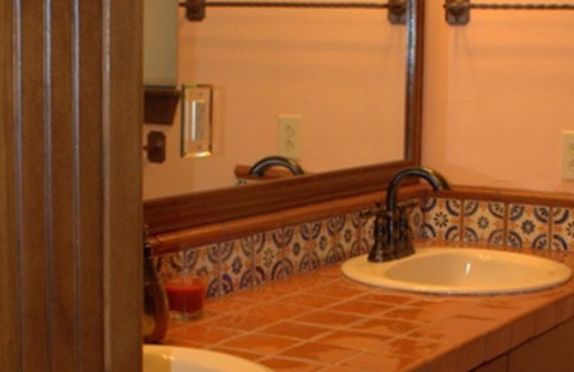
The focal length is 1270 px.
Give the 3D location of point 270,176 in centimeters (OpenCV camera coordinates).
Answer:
(-3, -2, 230)

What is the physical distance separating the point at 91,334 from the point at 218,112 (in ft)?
4.01

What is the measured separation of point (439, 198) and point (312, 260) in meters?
0.46

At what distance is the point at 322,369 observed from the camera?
167 centimetres

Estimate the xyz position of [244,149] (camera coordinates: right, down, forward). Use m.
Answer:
(-0.07, -0.06, 2.23)

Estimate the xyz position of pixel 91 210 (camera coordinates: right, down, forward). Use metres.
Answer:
(-0.14, 0.02, 0.93)

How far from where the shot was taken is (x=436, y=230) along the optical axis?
2.73m

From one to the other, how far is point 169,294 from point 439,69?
1.00 meters

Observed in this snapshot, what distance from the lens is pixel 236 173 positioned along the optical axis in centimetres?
221

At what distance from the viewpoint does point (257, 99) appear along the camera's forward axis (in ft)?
7.44

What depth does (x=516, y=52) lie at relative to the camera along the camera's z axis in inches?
103

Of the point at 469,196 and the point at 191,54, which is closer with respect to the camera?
the point at 191,54

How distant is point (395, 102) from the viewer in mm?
2657

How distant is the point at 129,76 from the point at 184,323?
3.39 ft

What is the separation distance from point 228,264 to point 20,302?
1265 millimetres

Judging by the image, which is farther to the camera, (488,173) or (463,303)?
(488,173)

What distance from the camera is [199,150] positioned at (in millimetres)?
2092

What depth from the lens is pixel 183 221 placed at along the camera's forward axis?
6.78 ft

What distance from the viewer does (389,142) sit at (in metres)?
2.66

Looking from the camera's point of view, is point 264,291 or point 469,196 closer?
point 264,291

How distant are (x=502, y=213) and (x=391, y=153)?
0.87 feet
